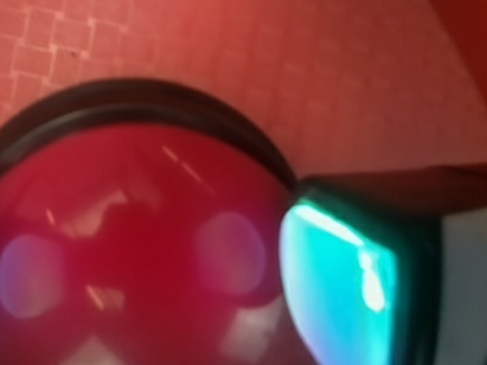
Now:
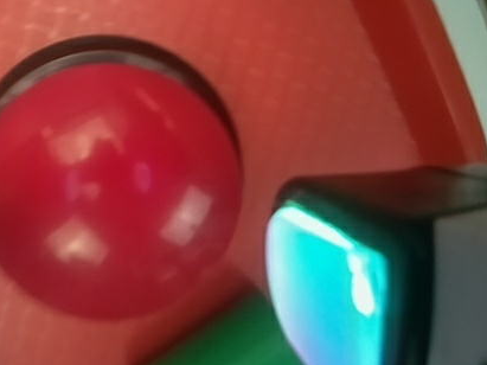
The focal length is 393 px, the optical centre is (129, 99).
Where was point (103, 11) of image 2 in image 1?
[111, 45]
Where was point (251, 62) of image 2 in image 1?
[309, 93]
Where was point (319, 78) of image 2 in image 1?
[395, 106]
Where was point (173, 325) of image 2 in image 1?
out of view
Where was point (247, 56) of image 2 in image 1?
[303, 86]
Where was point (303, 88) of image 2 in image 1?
[378, 120]
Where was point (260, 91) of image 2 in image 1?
[323, 131]
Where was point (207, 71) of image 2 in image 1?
[254, 111]
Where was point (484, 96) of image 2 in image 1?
out of view
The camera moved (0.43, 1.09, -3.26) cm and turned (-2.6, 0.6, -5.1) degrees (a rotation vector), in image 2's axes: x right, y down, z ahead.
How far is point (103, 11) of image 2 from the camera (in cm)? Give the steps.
Same point in image 1: (111, 45)
Lens distortion: small
Without the rotation = (111, 45) rotated by (2.6, -0.6, 5.1) degrees = (112, 25)
Parallax in y = 25 − 11 = 14 px
Pixels from centre = 25 − 99 = -74 px
Depth = (focal length × move down − pixels from centre × move ahead) ÷ parallax = (393 × 1.09 − (-74) × (-3.26)) ÷ 14 = (428.37 − 241.24) ÷ 14 = 187.13 ÷ 14 = 13.4 cm
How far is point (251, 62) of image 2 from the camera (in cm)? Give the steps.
Same point in image 1: (309, 93)
Lens distortion: small
Without the rotation = (309, 93) rotated by (2.6, -0.6, 5.1) degrees = (305, 91)
Parallax in x = 305 − 251 = 54 px
Pixels from centre = 305 − 129 = 176 px
Depth = (focal length × move right − pixels from centre × move ahead) ÷ parallax = (393 × 0.43 − 176 × (-3.26)) ÷ 54 = (168.99 − (-573.76)) ÷ 54 = 742.75 ÷ 54 = 13.8 cm
